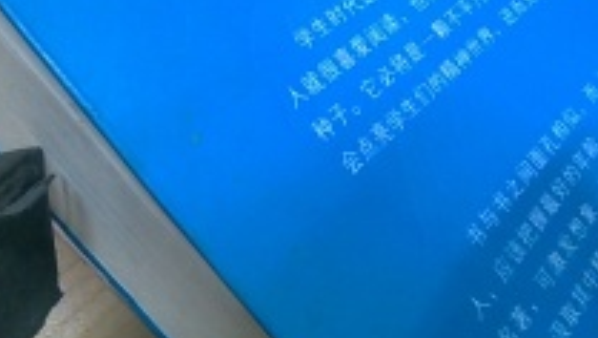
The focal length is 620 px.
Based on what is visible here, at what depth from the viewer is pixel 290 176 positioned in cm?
7.3

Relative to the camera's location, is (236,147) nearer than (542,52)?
Yes

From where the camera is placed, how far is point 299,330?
0.241 feet

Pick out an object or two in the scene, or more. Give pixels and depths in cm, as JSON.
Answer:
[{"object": "cover", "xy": [424, 73], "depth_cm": 9.7}]

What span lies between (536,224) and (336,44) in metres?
0.041

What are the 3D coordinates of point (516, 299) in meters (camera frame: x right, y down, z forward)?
(0.030, 0.018, 0.089)

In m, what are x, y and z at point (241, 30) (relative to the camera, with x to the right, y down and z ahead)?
(-0.007, -0.017, 0.077)

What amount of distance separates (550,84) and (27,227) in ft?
0.280

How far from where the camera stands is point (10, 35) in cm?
6.9

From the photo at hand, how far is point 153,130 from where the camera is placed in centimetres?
6.9

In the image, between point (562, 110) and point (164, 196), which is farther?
point (562, 110)

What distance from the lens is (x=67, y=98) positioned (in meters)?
0.073

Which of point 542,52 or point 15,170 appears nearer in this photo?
point 15,170

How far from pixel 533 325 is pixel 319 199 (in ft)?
0.126

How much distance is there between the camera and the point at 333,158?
76 mm

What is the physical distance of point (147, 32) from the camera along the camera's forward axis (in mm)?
72

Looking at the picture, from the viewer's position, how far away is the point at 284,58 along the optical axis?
0.271 ft

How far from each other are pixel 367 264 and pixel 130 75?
3.5 cm
